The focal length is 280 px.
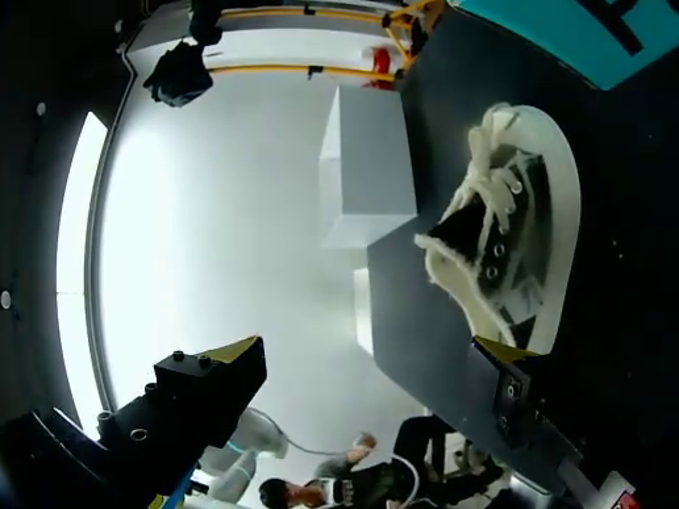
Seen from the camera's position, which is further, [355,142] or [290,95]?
[290,95]

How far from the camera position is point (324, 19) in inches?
63.38

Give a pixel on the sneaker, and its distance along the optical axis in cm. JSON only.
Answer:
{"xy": [512, 236], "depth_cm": 17.9}

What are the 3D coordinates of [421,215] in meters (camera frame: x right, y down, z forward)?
(0.146, -0.071, 0.480)

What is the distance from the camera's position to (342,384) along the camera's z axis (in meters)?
1.557

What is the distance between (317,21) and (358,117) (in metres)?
1.914

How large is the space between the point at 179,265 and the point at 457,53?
1658mm

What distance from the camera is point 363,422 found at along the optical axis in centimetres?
154.9

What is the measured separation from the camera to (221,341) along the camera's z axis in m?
1.450

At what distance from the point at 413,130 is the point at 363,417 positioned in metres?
1.667

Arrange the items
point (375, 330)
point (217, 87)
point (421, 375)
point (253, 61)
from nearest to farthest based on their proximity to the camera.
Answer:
point (421, 375)
point (375, 330)
point (217, 87)
point (253, 61)

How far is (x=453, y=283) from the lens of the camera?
25.0 centimetres

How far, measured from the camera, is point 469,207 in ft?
0.680

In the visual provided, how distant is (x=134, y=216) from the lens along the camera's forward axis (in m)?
1.455

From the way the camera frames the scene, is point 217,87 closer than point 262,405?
No

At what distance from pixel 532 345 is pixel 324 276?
1452 millimetres

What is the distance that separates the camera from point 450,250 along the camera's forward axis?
188 mm

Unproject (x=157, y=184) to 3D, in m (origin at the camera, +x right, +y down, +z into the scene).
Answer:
(-1.212, -0.438, 1.507)
